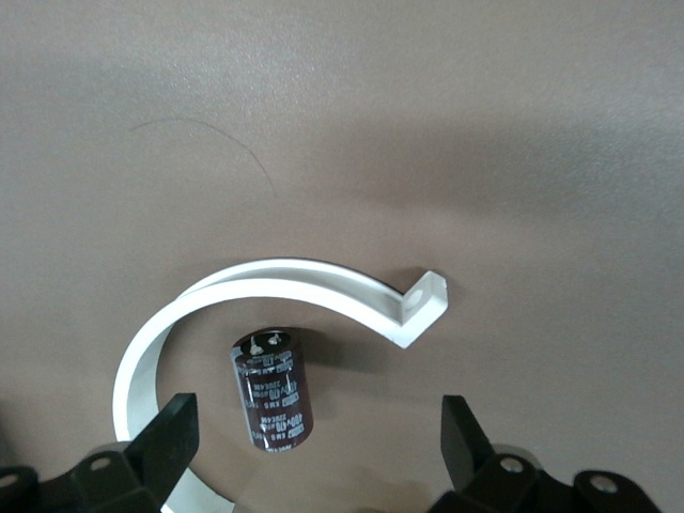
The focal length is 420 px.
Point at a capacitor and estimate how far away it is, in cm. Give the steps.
Pixel: (274, 389)
Edges: (261, 330), (288, 450)
Size in pixels = √((288 − 261)² + (450 − 330)²) = 123 px
Physical size ≈ 5.3 cm
Depth = focal length × physical size ÷ size in pixels = 420 × 5.3 ÷ 123 = 18.1 cm
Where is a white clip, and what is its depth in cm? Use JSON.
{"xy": [298, 284], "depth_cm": 15.7}
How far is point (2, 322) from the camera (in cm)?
20.5
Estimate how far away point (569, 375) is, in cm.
18.3
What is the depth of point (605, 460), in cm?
19.6
